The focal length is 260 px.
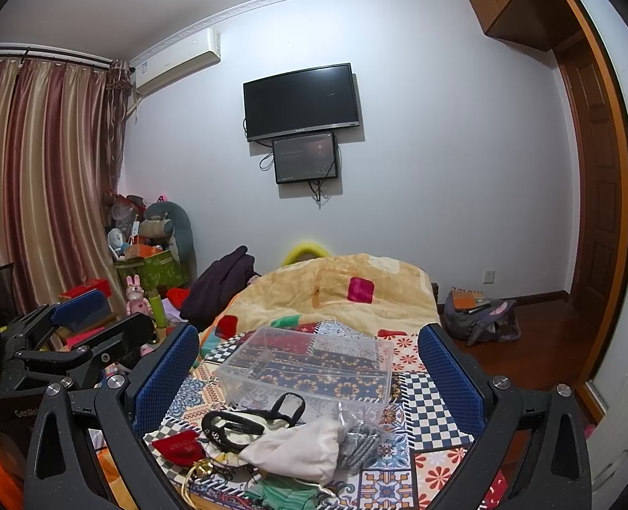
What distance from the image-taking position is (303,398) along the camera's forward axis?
0.316 meters

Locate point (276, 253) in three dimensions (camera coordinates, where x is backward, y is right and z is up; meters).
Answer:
(-1.809, -0.263, 0.013)

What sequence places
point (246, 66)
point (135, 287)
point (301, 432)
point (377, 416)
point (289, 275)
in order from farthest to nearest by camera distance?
point (246, 66)
point (135, 287)
point (289, 275)
point (377, 416)
point (301, 432)

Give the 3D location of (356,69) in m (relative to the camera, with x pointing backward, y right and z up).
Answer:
(-1.377, 0.286, 1.202)

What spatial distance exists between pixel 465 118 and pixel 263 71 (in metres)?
1.410

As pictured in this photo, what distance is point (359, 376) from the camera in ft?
1.457

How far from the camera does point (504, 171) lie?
134.7 centimetres

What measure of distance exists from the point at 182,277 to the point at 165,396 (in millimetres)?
1969

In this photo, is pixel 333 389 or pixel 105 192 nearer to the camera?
pixel 333 389

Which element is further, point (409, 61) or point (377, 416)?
point (409, 61)

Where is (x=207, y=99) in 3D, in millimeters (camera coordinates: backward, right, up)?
(-1603, -799, 1181)

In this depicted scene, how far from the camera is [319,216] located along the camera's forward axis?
1684 millimetres

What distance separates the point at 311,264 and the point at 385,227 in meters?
0.819

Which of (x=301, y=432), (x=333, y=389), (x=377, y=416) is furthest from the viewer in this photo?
(x=333, y=389)

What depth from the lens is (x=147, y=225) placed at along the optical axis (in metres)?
1.738

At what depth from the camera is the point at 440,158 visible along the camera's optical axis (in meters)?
1.431

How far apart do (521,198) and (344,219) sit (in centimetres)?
128.9

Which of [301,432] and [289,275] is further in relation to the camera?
[289,275]

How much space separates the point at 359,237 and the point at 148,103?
215.0 cm

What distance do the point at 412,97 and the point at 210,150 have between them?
1448mm

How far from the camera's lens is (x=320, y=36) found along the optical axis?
1341 mm

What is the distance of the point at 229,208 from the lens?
5.863 ft

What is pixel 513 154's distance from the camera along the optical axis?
1298 mm
